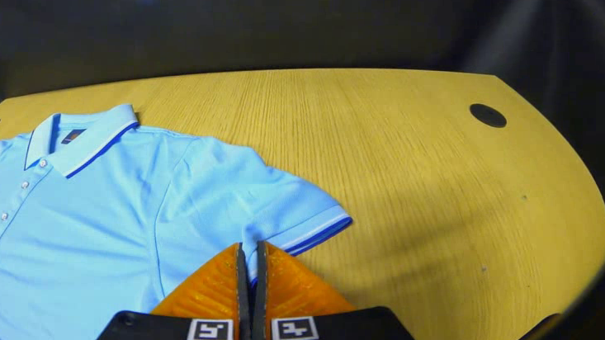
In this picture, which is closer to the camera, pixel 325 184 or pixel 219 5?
pixel 325 184

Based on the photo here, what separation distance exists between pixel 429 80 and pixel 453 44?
113mm

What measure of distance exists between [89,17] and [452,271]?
56.0 centimetres

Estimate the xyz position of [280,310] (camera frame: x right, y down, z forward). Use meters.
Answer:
(-0.005, 0.061, 0.087)

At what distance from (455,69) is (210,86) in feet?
1.448

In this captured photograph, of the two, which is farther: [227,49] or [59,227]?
[227,49]

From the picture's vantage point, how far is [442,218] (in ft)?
0.608

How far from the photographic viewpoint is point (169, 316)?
0.218 ft

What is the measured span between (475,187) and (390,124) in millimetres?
121

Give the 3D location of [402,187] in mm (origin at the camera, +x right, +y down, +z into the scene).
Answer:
(83, 19, 208)

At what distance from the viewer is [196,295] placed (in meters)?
0.090

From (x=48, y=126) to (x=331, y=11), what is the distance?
453mm

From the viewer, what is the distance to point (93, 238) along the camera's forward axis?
0.152m

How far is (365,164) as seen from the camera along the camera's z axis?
0.227 m

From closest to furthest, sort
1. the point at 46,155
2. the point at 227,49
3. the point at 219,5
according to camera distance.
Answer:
the point at 46,155
the point at 219,5
the point at 227,49

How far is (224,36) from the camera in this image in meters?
0.323

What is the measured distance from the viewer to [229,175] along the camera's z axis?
0.657ft

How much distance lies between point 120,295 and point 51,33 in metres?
0.482

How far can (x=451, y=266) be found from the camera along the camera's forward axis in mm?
155

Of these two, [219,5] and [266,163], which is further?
[219,5]

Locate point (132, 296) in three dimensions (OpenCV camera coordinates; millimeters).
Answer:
(-101, 99, 125)

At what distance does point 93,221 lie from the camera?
0.538 feet

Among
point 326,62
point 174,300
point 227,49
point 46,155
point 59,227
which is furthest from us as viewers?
point 326,62
